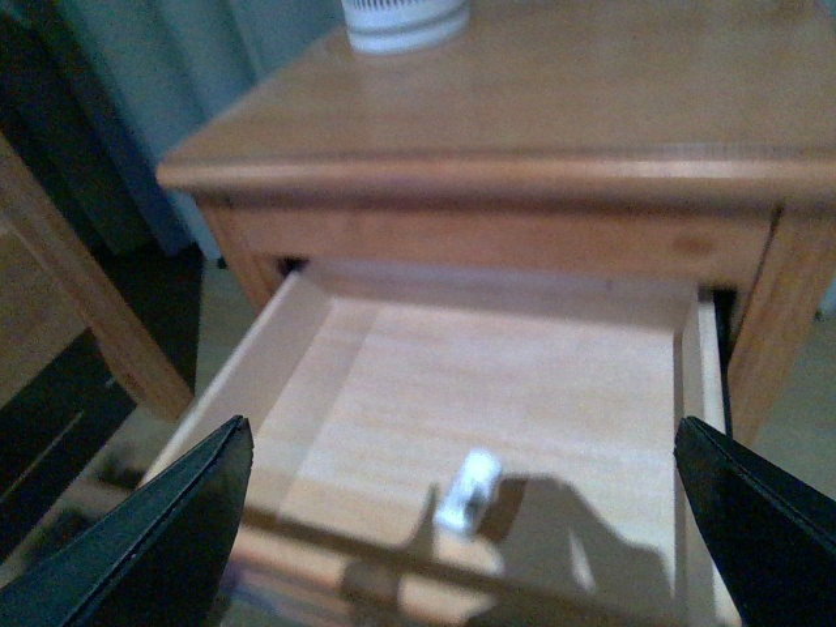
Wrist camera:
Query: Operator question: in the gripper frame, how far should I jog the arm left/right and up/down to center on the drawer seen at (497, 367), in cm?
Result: 5.4 right, then 17.3 down
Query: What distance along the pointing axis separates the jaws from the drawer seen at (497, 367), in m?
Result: 0.267
